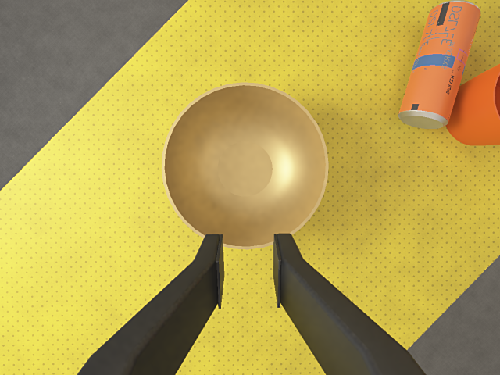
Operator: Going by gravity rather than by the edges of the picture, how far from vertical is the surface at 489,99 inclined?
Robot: 1 deg
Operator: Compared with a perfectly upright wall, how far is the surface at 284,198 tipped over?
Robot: 44 deg
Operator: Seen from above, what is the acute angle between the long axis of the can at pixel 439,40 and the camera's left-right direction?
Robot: 73 deg
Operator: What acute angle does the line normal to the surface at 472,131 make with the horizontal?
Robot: 3 deg
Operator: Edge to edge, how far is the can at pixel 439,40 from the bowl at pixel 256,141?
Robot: 4.5 in
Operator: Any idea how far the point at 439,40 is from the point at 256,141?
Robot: 9.1 in
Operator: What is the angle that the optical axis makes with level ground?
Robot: 88 deg
